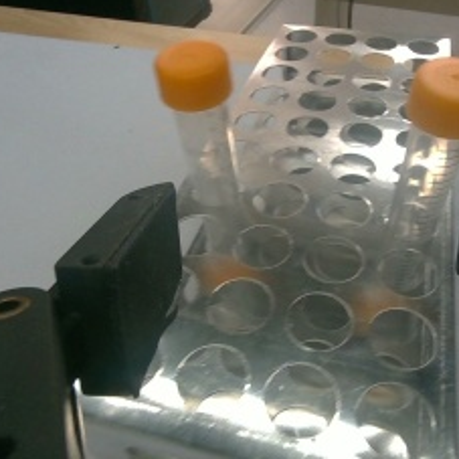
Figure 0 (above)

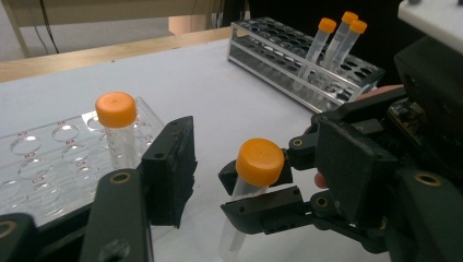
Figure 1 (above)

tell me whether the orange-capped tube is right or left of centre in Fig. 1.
Left.
